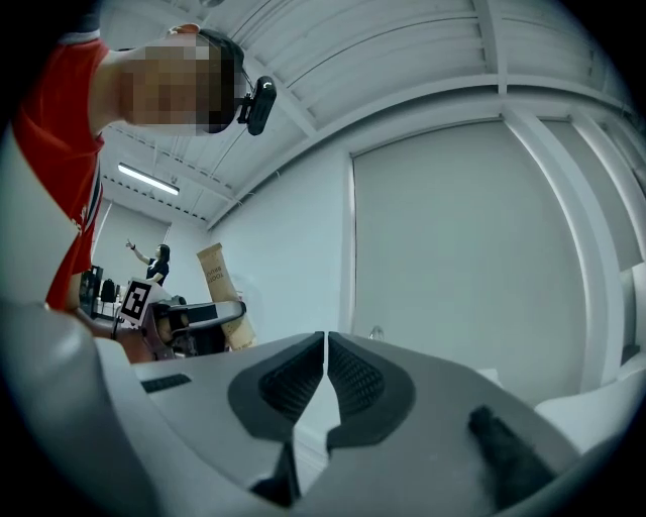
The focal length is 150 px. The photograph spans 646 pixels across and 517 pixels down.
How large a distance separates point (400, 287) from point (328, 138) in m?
1.588

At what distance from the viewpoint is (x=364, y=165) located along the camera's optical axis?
1.202 meters

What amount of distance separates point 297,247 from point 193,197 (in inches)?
113.74

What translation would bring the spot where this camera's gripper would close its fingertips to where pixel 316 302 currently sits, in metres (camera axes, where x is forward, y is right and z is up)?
(0.815, -0.043, -0.221)

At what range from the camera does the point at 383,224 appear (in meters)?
0.973

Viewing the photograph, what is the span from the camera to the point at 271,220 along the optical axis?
152.5 cm

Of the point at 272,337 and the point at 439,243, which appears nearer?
the point at 439,243

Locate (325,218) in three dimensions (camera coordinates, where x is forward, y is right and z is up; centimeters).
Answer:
(107.0, 0.8, 28.4)

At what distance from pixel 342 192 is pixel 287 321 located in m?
1.011

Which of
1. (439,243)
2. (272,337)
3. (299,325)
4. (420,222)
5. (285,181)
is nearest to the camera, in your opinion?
(439,243)

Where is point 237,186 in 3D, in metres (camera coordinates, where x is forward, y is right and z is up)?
(2.162, -1.418, 1.178)

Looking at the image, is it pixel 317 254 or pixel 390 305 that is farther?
pixel 317 254

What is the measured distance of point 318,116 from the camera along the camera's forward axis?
118.6 cm

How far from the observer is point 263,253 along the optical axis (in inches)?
56.25

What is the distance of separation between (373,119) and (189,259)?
13.757 ft

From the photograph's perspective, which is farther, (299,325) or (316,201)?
(316,201)

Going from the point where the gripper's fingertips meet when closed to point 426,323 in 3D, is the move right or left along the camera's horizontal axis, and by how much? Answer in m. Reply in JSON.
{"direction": "right", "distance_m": 0.539}

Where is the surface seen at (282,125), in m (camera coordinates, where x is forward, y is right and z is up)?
(1.274, -0.445, 1.395)

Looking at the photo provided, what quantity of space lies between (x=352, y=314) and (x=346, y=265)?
31.5 centimetres

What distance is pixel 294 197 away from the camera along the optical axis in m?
1.392

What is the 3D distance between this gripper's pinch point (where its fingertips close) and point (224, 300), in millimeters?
168

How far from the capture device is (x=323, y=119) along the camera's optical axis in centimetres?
119.9

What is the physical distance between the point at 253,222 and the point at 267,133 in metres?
1.057

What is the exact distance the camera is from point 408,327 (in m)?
0.720

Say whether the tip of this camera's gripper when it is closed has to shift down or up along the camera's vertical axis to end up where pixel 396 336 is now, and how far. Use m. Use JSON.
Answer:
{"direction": "down", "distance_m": 0.380}

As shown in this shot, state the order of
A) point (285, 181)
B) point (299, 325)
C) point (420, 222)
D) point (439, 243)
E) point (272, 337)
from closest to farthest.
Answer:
point (439, 243) < point (420, 222) < point (299, 325) < point (272, 337) < point (285, 181)

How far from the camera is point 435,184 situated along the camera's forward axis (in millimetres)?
816
